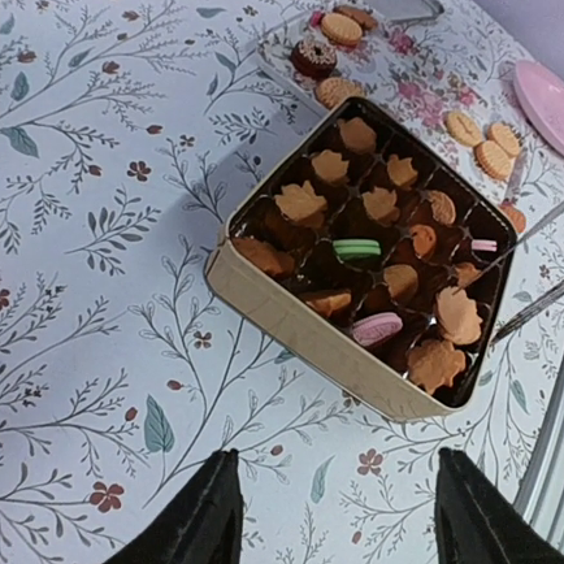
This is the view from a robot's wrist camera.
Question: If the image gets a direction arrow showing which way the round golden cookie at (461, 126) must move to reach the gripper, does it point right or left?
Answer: left

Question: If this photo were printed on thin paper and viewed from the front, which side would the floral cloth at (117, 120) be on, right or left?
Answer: left

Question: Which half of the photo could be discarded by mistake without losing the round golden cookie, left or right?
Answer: left

